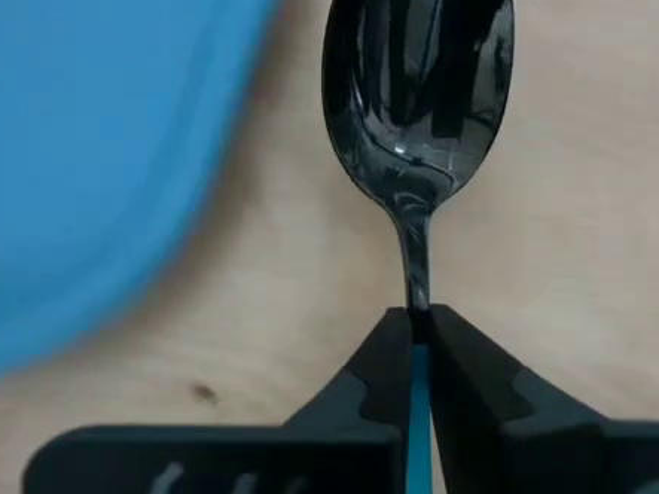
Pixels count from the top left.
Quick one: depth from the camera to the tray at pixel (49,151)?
Looks like 13.4 cm.
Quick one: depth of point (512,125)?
Looks like 13.9 cm.
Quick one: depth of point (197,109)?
Looks like 11.9 cm.
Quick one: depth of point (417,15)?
Looks like 9.4 cm.
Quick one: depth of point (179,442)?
Looks like 3.6 cm.
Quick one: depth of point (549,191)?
Looks like 13.6 cm.
